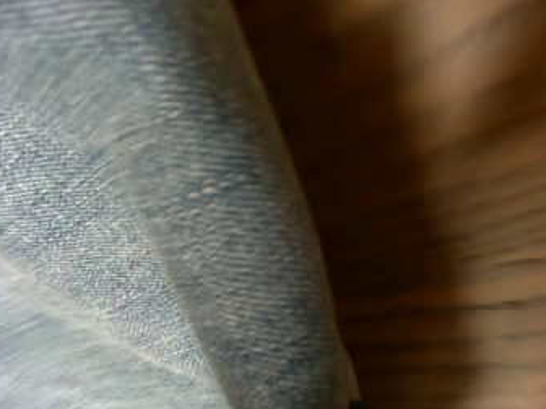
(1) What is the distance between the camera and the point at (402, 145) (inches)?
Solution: 4
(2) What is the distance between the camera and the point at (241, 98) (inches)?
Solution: 4
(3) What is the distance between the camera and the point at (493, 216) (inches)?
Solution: 4
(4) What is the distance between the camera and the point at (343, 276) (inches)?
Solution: 5
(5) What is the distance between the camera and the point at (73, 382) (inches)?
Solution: 7
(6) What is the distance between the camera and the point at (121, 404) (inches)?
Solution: 7
